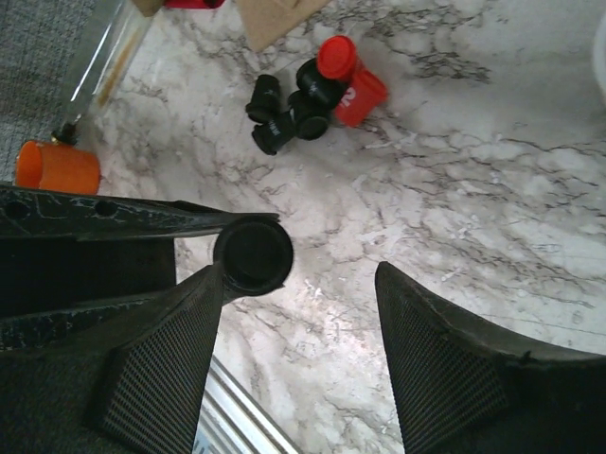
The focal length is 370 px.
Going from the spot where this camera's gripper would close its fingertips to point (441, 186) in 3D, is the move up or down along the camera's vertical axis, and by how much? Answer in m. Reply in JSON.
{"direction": "up", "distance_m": 0.053}

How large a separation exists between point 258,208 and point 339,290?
128 millimetres

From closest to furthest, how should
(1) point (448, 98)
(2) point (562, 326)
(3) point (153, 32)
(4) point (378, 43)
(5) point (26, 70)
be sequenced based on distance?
1. (2) point (562, 326)
2. (1) point (448, 98)
3. (4) point (378, 43)
4. (3) point (153, 32)
5. (5) point (26, 70)

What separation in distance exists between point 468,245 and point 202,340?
0.790ft

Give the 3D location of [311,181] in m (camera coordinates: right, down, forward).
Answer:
(0.006, -0.048, 0.374)

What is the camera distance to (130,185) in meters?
0.535

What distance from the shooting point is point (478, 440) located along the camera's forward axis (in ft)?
0.223

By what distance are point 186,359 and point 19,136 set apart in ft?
2.265

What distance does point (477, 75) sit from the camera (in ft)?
0.963

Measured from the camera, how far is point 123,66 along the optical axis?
1.792ft

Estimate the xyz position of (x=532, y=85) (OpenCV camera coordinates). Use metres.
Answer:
(0.169, -0.107, 0.274)

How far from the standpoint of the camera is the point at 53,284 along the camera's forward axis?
16.7 cm

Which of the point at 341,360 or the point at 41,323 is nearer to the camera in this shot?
the point at 41,323

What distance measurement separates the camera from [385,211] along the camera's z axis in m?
0.332

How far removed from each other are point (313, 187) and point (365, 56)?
132 millimetres

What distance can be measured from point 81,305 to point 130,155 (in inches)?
16.82

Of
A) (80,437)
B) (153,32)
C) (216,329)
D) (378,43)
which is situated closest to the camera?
(80,437)

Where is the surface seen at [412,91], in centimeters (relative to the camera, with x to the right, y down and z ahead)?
(9.3, -12.0, 32.2)

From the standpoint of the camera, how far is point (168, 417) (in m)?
0.090

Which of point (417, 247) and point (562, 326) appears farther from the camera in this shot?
point (417, 247)

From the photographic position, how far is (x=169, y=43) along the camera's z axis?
1.619 feet

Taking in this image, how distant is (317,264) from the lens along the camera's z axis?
1.207 ft

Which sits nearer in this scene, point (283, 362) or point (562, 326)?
point (562, 326)

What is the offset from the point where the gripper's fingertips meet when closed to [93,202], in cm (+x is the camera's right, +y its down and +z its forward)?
(-8.8, -3.0, 1.4)

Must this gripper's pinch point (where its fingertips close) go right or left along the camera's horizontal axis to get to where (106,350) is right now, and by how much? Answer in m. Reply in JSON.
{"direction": "left", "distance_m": 0.031}

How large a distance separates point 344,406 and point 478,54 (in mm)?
328

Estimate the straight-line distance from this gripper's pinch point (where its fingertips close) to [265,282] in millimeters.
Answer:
19
